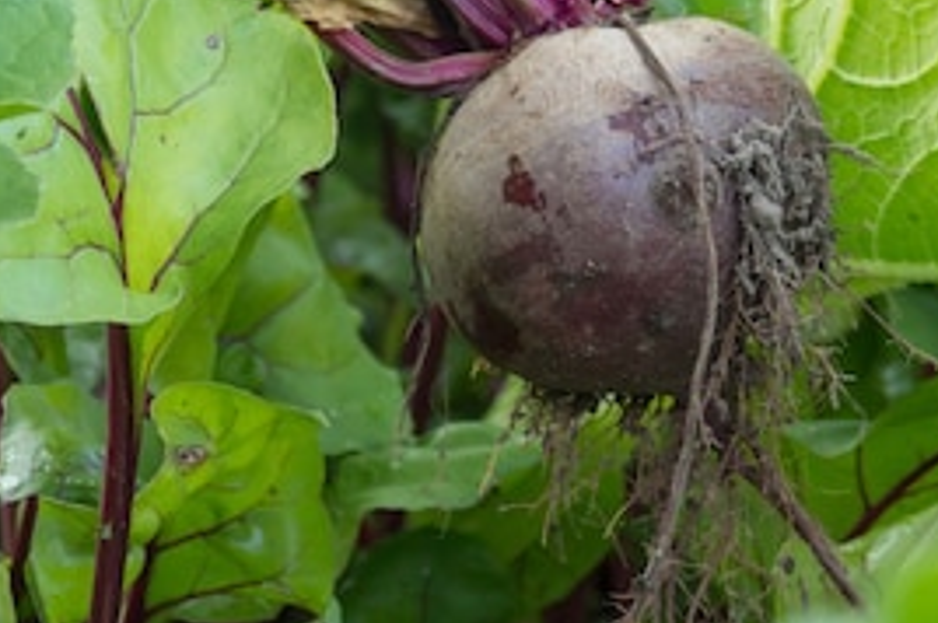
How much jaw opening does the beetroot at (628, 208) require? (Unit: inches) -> 3.3in.
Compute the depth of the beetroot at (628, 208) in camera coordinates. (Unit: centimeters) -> 74.9cm.
